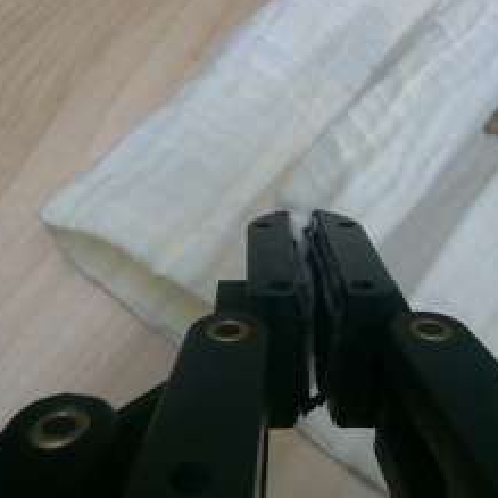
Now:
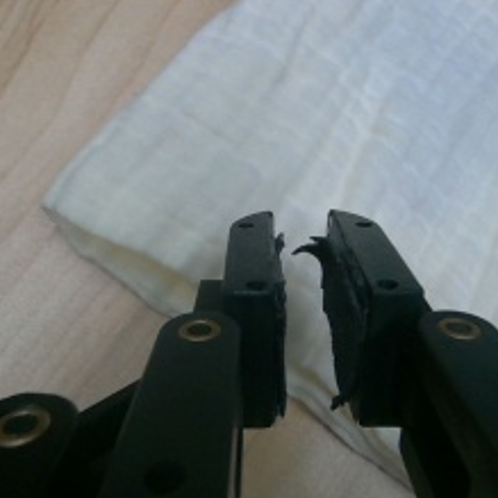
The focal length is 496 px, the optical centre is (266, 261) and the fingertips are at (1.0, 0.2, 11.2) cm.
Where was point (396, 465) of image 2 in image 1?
[369, 465]
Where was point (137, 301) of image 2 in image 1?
[143, 325]
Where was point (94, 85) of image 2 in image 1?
[114, 137]
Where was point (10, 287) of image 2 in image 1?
[35, 313]
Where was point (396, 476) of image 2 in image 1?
[365, 476]
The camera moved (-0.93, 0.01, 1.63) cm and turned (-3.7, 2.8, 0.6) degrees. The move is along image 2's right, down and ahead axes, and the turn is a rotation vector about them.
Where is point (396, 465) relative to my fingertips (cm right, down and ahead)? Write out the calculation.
In image 1: (369, 465)
Lens distortion: small
Without the rotation = (369, 465) rotated by (3.7, -2.8, -0.6) degrees = (344, 426)
Disparity in x = 344 - 396 = -52 px
Pixels from centre = 344 - 266 = 78 px
Depth = (focal length * move right - pixels from centre * move ahead) / disparity = (496 * (-0.93) - 78 * 1.63) / (-52) = (-461.28 - 127.14) / (-52) = -588.42 / (-52) = 11.3 cm
Right of the camera = (x - centre x) * depth / focal length = (396 - 266) * 11.3 / 496 = 3.0 cm
Down from the camera = (y - centre y) * depth / focal length = (465 - 261) * 11.3 / 496 = 4.6 cm
Offset = (right, down, depth) - fingertips = (3.0, 4.6, 11.3) - (1.0, 0.2, 11.2) = (2.0, 4.4, 0.1) cm
Would closing now pinch that exact spot? no
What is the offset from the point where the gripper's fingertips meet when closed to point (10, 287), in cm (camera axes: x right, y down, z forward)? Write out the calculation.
In image 1: (35, 313)
Lens distortion: small
Without the rotation = (35, 313) rotated by (3.7, -2.8, -0.6) degrees = (6, 284)
Disparity in x = 6 - 10 = -4 px, too small to triangulate
Estimated depth: about 12.5 cm
Right of the camera = (x - centre x) * depth / focal length = (10 - 266) * 12.5 / 496 = -6.5 cm
Down from the camera = (y - centre y) * depth / focal length = (287 - 261) * 12.5 / 496 = 0.7 cm
Offset = (right, down, depth) - fingertips = (-6.5, 0.7, 12.5) - (1.0, 0.2, 11.2) = (-7.5, 0.5, 1.3) cm
Would closing now pinch that exact spot? no
